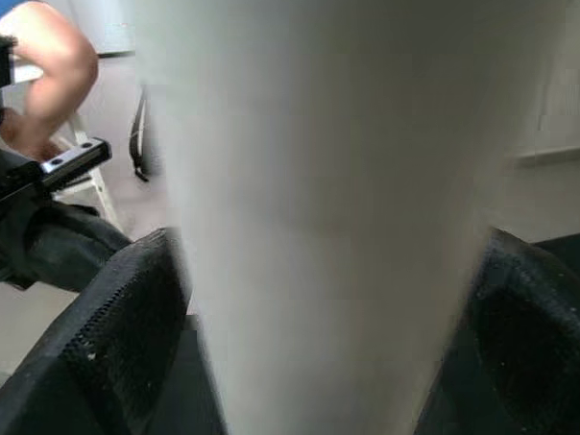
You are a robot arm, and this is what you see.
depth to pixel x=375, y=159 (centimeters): 4.2
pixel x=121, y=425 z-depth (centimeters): 6.1
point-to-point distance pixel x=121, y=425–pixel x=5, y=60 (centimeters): 17.7
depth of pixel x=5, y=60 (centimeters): 16.9
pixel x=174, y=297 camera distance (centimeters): 7.6
